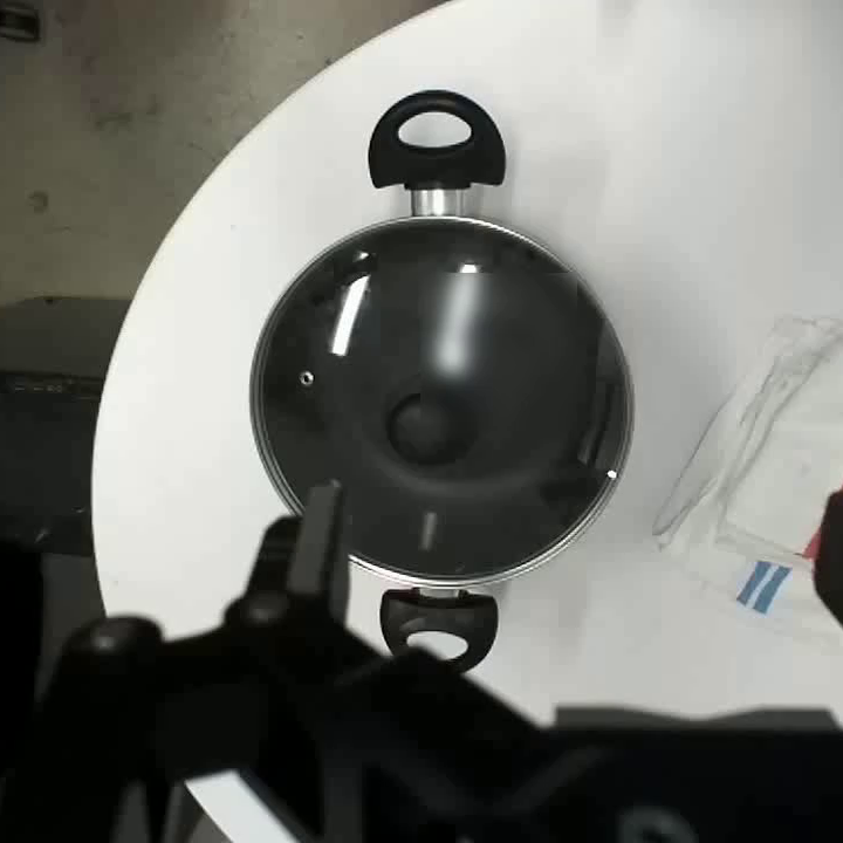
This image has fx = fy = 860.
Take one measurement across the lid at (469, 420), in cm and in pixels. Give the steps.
Physical span ≈ 24.9 cm
Edge pixels: (299, 278), (588, 521)
Span in pixels = √((588 − 299)² + (521 − 278)²) = 378 px
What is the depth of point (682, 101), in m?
0.573
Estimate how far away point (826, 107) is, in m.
0.557
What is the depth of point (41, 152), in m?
1.457
